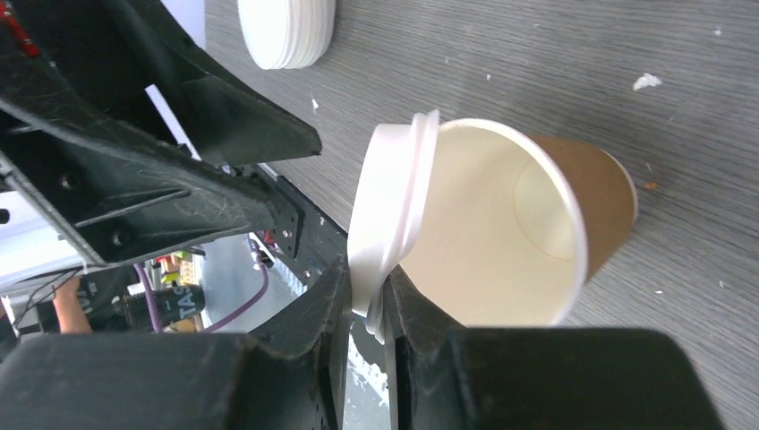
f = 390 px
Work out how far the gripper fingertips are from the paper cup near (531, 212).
Close to 108 mm.

